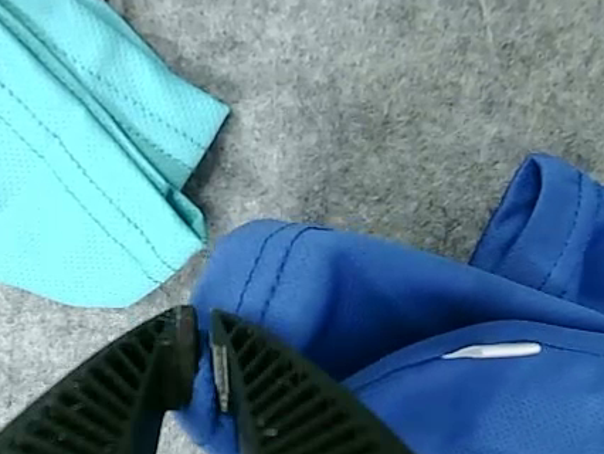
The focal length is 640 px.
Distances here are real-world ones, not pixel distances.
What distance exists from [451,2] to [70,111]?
0.326 ft

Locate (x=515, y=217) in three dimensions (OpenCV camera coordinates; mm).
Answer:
(58, -3, 186)

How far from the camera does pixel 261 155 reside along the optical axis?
178 mm

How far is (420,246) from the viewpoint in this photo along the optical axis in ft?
0.63

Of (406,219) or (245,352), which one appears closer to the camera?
(245,352)

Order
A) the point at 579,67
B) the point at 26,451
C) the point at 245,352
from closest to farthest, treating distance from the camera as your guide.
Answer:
the point at 26,451, the point at 245,352, the point at 579,67

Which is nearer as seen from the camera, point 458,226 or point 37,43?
point 37,43

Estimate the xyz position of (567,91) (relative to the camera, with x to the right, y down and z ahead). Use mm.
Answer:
(70, -36, 181)

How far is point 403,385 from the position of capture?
0.14m

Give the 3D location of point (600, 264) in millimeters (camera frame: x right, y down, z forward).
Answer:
(78, 10, 180)

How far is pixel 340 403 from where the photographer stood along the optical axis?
98 mm

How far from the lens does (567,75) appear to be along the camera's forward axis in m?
0.18

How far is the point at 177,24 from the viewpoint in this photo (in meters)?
0.16

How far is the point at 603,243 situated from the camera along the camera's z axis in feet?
0.59

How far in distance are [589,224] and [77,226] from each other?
13.2cm

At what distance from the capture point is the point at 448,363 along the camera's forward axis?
140 mm

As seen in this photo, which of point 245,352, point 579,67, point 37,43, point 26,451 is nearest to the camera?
point 26,451

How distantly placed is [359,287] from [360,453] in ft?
0.20

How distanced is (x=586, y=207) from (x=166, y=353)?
12.0cm

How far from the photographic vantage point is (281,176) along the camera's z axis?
0.18 metres

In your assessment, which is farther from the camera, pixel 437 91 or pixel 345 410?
pixel 437 91

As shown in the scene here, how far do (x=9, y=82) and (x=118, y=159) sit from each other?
0.03m

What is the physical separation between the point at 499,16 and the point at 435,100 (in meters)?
0.03
